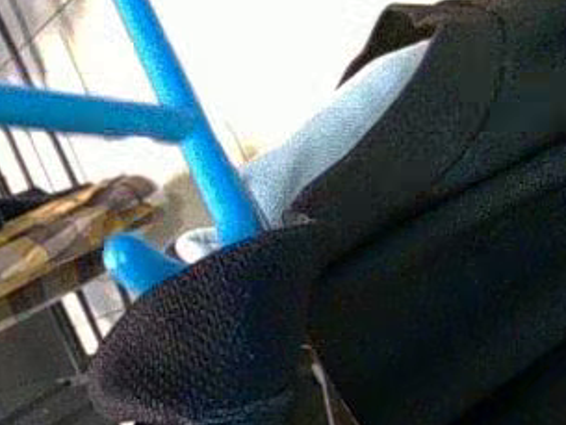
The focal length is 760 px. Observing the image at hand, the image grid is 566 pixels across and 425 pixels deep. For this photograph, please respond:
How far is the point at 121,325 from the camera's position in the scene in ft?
0.227

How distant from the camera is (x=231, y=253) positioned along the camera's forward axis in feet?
0.217

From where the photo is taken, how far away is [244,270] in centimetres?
6.7

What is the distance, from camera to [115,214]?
96.9cm

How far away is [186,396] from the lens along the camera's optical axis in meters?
0.067

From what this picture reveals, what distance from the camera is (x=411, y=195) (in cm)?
12.3

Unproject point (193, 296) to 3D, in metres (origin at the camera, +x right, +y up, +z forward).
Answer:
(-0.008, -0.007, 0.066)

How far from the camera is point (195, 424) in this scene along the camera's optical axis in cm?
6.7

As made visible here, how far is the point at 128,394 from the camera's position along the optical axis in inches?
2.69

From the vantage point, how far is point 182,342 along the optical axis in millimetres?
66
